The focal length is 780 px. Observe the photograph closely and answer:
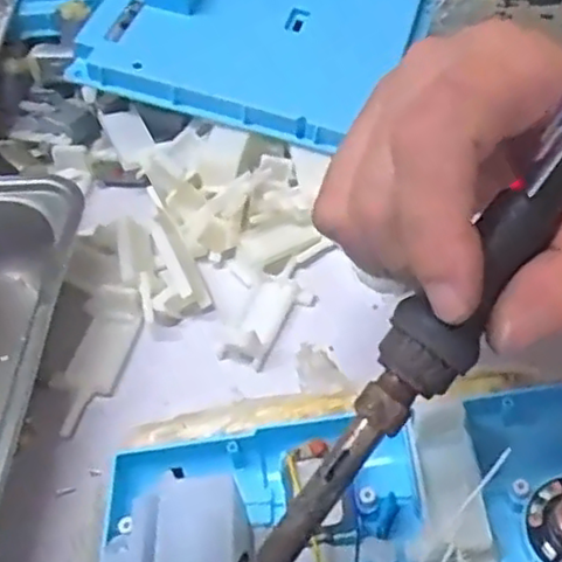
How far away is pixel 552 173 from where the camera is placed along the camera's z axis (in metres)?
0.191

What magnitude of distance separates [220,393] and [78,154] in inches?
5.57

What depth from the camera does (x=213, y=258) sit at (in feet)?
1.118

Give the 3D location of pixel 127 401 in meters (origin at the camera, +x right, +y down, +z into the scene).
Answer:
(-0.056, 0.044, 0.304)

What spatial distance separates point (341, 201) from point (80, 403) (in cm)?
14.7

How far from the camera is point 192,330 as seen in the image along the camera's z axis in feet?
1.059

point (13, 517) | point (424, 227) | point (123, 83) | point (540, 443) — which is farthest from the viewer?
point (123, 83)

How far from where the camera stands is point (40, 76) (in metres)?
0.400

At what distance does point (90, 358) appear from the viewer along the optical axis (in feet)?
1.031

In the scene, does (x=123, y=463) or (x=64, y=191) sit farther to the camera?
(x=64, y=191)

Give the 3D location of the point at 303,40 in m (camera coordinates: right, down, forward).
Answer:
(0.011, -0.122, 0.383)

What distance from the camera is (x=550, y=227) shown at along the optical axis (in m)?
0.190

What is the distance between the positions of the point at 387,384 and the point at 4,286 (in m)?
0.205

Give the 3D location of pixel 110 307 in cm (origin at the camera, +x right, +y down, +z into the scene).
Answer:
(-6.9, 1.0, 32.7)

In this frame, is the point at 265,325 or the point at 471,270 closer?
the point at 471,270

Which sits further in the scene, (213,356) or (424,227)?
(213,356)

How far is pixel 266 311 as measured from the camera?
324 mm

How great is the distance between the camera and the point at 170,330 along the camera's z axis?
0.321 m

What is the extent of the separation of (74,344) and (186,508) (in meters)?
0.131

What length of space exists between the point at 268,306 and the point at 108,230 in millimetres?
80

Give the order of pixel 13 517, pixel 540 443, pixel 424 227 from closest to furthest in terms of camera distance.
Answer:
pixel 424 227 → pixel 540 443 → pixel 13 517

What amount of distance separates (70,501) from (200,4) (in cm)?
23.4

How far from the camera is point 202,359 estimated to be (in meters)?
0.316
